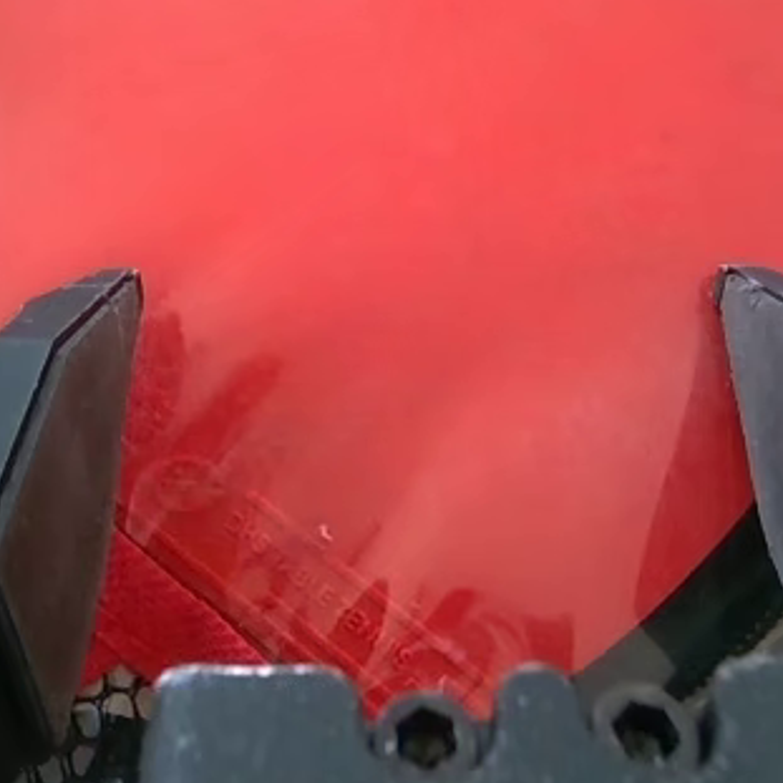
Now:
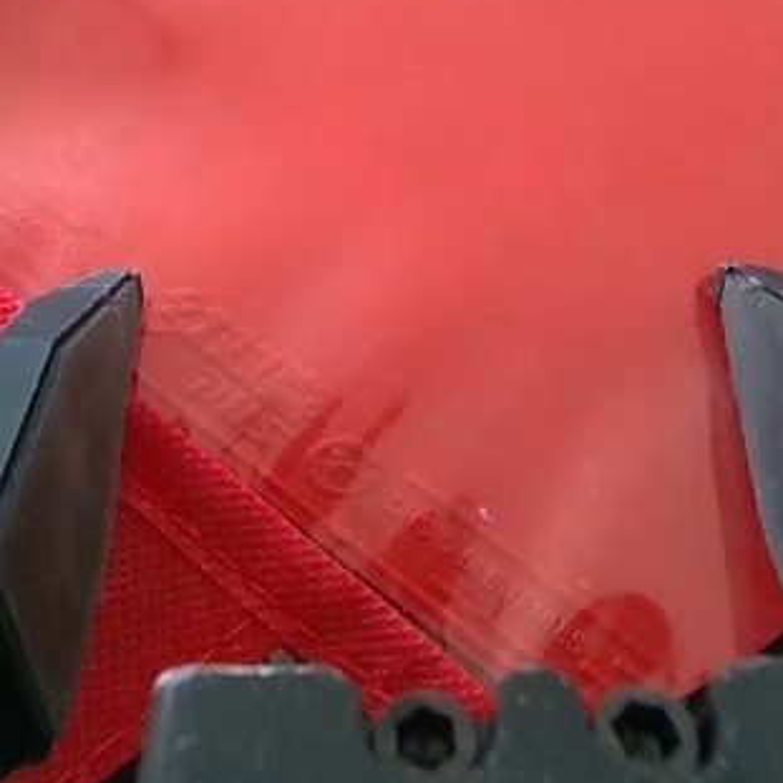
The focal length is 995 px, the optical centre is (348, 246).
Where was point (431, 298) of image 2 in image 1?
[294, 324]
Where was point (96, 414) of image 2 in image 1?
on the gripper
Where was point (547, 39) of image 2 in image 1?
[422, 67]
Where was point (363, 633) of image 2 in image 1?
[209, 653]
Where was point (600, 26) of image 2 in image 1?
[475, 55]
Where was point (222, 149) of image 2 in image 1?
[100, 174]
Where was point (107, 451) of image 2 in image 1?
on the gripper
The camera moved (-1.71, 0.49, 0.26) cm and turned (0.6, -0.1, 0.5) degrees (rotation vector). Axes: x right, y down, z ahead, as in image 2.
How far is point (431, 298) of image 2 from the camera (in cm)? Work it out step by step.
Same point in image 1: (294, 324)
Lens distortion: small
Corrected for the turn = (294, 324) rotated by (-0.6, 0.1, -0.5) degrees = (296, 335)
Parallax in x = 296 - 431 = -135 px
Pixels from centre = 296 - 348 = -52 px
Depth = (focal length * move right - pixels from centre * move ahead) / parallax = (995 * (-1.71) - (-52) * 0.26) / (-135) = (-1701.45 - (-13.52)) / (-135) = -1687.93 / (-135) = 12.5 cm
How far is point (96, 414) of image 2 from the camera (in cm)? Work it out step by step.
Same point in image 1: it moves with the camera, so can't triangulate
Estimated depth ≈ 10.2 cm
